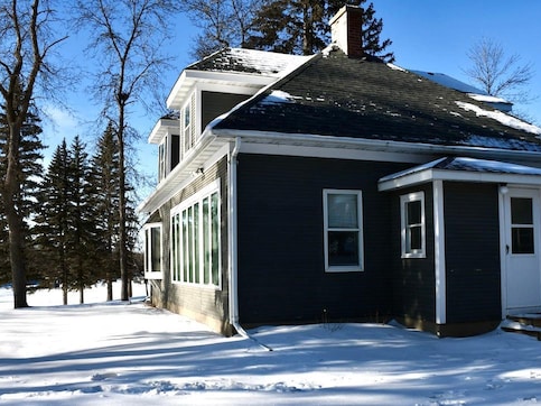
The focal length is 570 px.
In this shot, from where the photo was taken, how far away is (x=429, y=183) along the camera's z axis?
943 cm

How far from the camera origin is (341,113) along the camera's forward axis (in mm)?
10781

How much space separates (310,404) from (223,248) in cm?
493

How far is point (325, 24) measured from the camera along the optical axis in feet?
90.3

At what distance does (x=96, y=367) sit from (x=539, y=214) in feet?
24.9

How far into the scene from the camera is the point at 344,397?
5.57m

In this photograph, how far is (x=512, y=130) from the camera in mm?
12101

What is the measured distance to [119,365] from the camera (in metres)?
7.30

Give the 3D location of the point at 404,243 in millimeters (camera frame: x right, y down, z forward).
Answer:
(2388, 726, 10096)

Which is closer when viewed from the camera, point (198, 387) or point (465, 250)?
point (198, 387)

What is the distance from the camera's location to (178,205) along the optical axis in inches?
565

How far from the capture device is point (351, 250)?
10270mm

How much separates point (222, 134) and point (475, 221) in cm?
442

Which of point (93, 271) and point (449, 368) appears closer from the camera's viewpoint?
point (449, 368)

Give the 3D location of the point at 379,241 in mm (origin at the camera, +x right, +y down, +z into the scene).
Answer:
(1990, 707, 10420)

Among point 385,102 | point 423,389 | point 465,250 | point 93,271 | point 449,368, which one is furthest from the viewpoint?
point 93,271

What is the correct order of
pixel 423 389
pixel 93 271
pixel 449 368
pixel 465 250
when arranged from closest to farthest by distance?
pixel 423 389 < pixel 449 368 < pixel 465 250 < pixel 93 271

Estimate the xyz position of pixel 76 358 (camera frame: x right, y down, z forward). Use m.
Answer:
(-2.68, 2.14, 7.98)

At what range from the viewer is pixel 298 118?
33.3 feet

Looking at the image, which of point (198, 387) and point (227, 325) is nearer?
point (198, 387)

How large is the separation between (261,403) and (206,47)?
24.2 meters

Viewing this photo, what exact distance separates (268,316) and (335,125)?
140 inches

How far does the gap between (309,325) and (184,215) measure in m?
5.22
